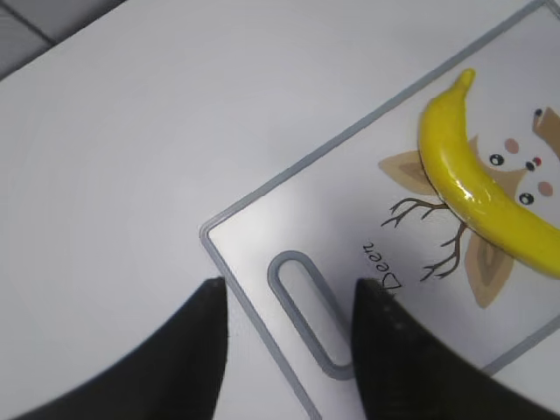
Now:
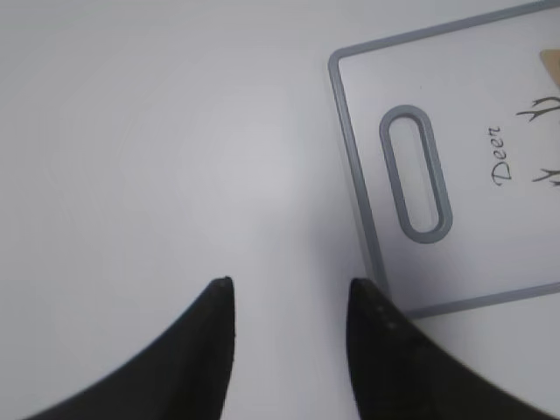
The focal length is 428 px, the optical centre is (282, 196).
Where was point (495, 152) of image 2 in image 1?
[378, 266]
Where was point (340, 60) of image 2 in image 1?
[210, 233]
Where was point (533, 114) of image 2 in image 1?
[395, 220]
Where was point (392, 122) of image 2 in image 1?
[279, 269]
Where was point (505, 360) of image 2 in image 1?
out of view
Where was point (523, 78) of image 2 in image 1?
[374, 192]
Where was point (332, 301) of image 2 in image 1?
out of view
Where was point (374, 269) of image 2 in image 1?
[312, 419]
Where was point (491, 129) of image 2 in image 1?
[365, 247]
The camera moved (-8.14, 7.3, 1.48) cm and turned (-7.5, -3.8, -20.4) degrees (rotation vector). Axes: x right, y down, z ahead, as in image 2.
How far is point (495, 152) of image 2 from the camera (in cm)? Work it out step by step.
In image 1: (378, 266)
Lens distortion: small
With the camera's turn undone = (378, 266) rotated by (7.5, 3.8, 20.4) degrees = (385, 245)
Parallax in x = 385 - 495 = -110 px
Pixels from centre = 385 - 282 = 103 px
Depth = (focal length * move right - pixels from centre * move ahead) / parallax = (428 * (-8.14) - 103 * 1.48) / (-110) = (-3483.92 - 152.44) / (-110) = -3636.36 / (-110) = 33.1 cm
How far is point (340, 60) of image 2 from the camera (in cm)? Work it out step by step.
In image 1: (210, 233)
Lens distortion: small
With the camera's turn undone = (210, 233) rotated by (7.5, 3.8, 20.4) degrees = (240, 156)
Parallax in x = 240 - 340 = -100 px
Pixels from centre = 240 - 282 = -42 px
Depth = (focal length * move right - pixels from centre * move ahead) / parallax = (428 * (-8.14) - (-42) * 1.48) / (-100) = (-3483.92 - (-62.16)) / (-100) = -3421.76 / (-100) = 34.2 cm
